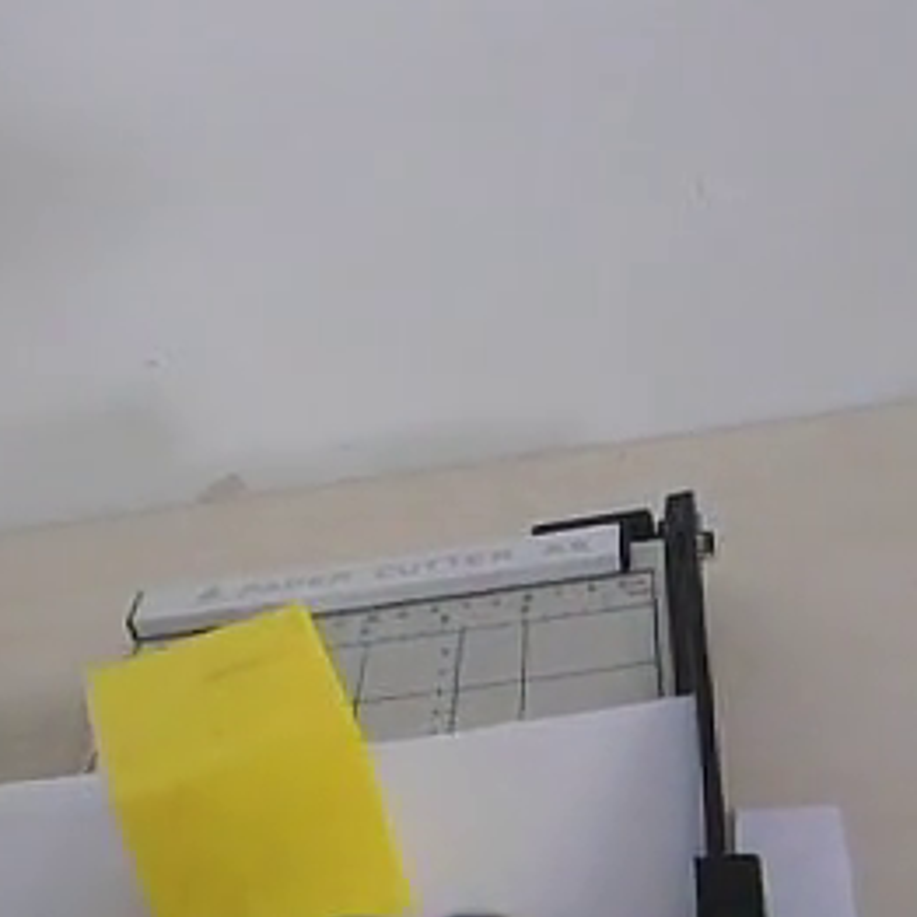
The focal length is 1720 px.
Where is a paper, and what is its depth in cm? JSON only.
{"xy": [232, 757], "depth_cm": 40.1}
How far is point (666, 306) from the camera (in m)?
0.651
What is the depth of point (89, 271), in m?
0.666
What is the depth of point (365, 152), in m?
0.627
